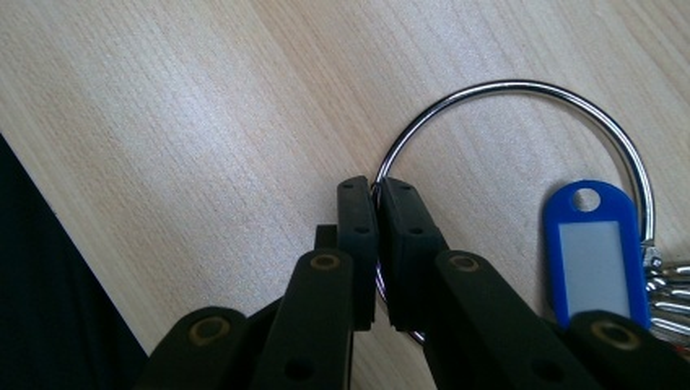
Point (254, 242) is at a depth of eleven centimetres.
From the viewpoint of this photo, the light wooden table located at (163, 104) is eleven centimetres away.
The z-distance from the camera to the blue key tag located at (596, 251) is ten centimetres.
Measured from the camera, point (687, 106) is ten centimetres away.
